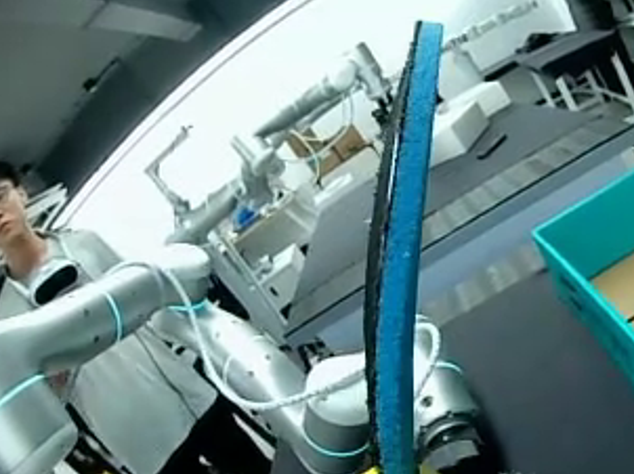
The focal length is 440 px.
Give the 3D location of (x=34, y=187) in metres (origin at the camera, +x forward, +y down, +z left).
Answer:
(4.526, -0.721, 3.433)

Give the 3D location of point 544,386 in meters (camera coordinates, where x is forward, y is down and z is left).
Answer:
(0.532, 0.207, -0.316)

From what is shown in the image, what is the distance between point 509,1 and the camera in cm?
377.2

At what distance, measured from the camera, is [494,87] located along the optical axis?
222.3 centimetres

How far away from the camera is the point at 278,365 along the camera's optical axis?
0.635m

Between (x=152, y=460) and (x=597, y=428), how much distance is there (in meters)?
1.169

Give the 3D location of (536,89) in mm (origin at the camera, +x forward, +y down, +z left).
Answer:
(3880, -1573, -2102)

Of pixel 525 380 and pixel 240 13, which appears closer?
pixel 525 380

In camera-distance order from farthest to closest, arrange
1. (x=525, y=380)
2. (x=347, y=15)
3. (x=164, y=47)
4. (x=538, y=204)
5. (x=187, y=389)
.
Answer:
(x=164, y=47) → (x=347, y=15) → (x=187, y=389) → (x=538, y=204) → (x=525, y=380)

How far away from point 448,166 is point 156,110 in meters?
3.840

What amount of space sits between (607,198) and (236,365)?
64.4 cm

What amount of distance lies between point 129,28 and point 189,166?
5.903ft

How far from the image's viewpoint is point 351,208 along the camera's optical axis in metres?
2.278

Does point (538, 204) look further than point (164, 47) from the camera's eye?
No

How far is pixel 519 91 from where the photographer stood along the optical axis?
12.925ft

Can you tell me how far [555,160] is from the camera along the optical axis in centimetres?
118.5

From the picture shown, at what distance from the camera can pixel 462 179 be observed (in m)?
1.550

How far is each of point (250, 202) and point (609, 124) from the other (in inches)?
54.33

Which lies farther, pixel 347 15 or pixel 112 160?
pixel 112 160

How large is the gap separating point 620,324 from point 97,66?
17.188ft

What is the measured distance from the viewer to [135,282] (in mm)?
647

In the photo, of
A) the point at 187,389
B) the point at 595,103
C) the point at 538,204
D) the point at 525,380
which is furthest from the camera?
the point at 595,103

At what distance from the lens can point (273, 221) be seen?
4.428 metres
